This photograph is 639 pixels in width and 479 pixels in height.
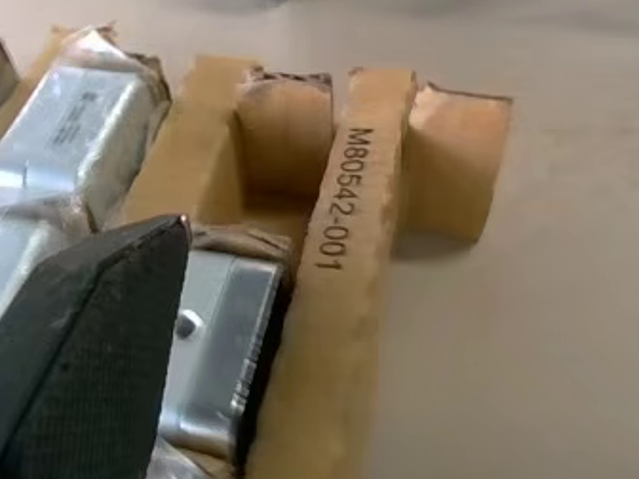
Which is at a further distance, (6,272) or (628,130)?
(628,130)

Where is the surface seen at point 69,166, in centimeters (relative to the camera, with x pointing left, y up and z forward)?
(5.5, 1.6, 17.0)

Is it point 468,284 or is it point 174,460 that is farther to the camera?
point 468,284

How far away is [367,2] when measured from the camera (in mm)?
274

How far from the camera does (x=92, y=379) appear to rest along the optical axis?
0.07 m

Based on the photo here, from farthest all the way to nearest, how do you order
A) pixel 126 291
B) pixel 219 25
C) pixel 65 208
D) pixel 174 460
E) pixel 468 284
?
pixel 219 25 → pixel 468 284 → pixel 65 208 → pixel 174 460 → pixel 126 291

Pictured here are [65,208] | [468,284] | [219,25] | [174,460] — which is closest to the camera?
[174,460]

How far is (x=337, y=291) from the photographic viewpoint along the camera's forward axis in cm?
15.9

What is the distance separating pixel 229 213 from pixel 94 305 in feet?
0.42

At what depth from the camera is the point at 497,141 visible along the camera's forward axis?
18.3cm

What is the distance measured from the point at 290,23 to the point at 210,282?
144 mm

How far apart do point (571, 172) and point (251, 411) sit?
12.6 cm

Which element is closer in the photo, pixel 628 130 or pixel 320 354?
pixel 320 354

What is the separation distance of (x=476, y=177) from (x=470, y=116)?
1.9 cm

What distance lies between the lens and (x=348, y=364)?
0.486 ft

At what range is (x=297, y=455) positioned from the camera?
0.14 meters

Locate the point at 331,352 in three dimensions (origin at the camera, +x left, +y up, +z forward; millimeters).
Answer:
(-3, -22, 150)

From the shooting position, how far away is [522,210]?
0.21 metres

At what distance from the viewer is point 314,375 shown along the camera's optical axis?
0.15 metres

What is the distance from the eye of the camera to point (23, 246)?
15.6 cm

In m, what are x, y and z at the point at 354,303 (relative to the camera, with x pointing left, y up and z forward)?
(-0.008, -0.013, 0.157)

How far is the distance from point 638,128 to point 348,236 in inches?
4.64

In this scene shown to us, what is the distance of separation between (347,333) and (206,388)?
0.03 meters
